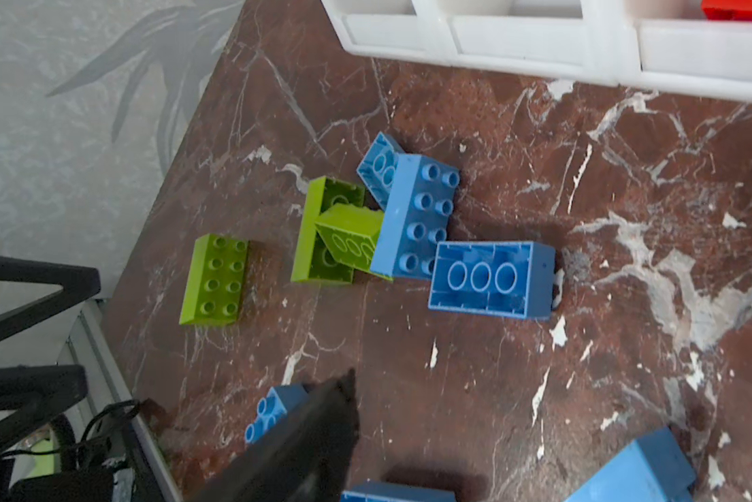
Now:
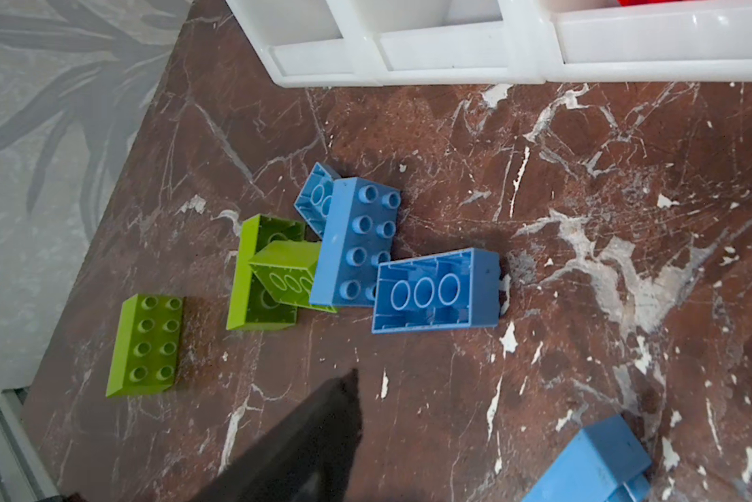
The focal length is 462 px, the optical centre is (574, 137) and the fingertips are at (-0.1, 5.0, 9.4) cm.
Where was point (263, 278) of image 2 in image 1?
[325, 237]
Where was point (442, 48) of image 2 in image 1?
[516, 38]
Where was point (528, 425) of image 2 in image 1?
[573, 419]
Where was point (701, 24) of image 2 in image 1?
out of view
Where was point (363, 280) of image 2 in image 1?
[420, 255]
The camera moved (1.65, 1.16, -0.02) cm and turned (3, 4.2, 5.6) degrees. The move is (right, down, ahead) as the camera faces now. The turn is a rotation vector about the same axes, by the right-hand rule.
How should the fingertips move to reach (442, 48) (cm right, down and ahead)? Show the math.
Same point in image 1: (516, 38)
Lens distortion: small
Without the rotation = (516, 38) rotated by (-3, -4.2, -5.6) degrees = (474, 70)
Disparity in x = 474 - 442 = 32 px
Pixels from centre = 474 - 574 = -100 px
Depth = (focal length * move right - pixels from centre * move ahead) / disparity = (462 * 1.65 - (-100) * (-0.02)) / 32 = (762.3 - 2) / 32 = 760.3 / 32 = 23.8 cm
Right of the camera ~ -6.8 cm
Down from the camera ~ -4.3 cm
Offset = (right, down, depth) - fingertips = (-6.8, -4.3, 23.8) - (-0.1, 5.0, 9.4) = (-6.7, -9.3, 14.4) cm
Between the fingers? no
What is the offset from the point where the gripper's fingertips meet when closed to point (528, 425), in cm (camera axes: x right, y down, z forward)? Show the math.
Same point in image 1: (573, 419)
Lens distortion: small
Without the rotation = (573, 419) rotated by (-3, -4.2, -5.6) degrees = (568, 454)
Disparity in x = 568 - 528 = 40 px
Pixels from centre = 568 - 574 = -6 px
Depth = (focal length * move right - pixels from centre * move ahead) / disparity = (462 * 1.65 - (-6) * (-0.02)) / 40 = (762.3 - 0.12) / 40 = 762.18 / 40 = 19.1 cm
Right of the camera ~ -1.9 cm
Down from the camera ~ 11.2 cm
Offset = (right, down, depth) - fingertips = (-1.9, 11.2, 19.1) - (-0.1, 5.0, 9.4) = (-1.8, 6.2, 9.7) cm
Between the fingers? no
